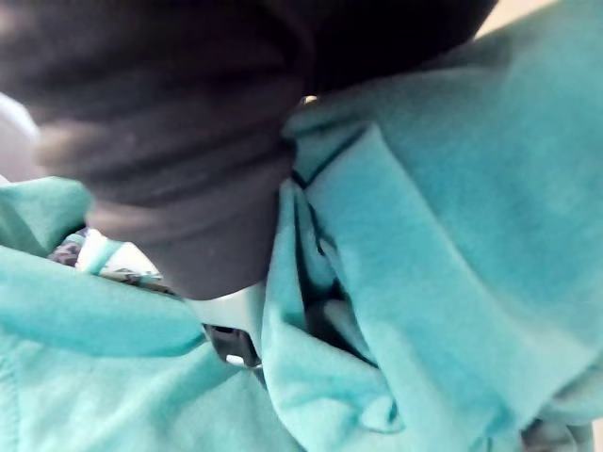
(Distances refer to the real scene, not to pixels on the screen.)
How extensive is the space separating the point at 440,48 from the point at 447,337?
0.120m

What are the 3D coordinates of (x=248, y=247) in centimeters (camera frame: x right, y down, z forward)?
(-1.7, 0.4, 10.4)

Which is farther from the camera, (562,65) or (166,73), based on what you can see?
(562,65)

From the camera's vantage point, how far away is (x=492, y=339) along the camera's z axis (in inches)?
3.47

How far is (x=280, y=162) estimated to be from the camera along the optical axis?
101 mm

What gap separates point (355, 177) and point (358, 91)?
0.029 meters

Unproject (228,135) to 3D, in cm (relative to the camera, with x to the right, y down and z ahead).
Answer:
(-2.1, -3.3, 9.3)

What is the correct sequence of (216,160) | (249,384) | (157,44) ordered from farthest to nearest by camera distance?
(249,384) > (216,160) > (157,44)

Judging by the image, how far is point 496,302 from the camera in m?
0.087

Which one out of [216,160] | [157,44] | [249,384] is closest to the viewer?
[157,44]

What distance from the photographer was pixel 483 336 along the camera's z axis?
0.289 ft

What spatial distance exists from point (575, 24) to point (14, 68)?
0.144m

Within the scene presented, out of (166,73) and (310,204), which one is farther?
(310,204)

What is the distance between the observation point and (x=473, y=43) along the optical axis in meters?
0.081

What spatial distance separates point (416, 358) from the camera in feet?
0.283

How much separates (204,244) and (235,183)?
0.025m

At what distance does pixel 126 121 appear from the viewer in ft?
0.303

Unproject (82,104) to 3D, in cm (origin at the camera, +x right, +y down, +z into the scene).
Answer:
(-6.2, -3.8, 8.3)

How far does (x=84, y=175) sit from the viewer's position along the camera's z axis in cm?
9.7

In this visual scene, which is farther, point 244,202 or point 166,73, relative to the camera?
point 244,202

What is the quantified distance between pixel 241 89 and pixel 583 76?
0.099 meters

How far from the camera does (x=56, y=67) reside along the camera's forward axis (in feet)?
0.245

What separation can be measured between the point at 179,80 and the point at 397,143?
80mm
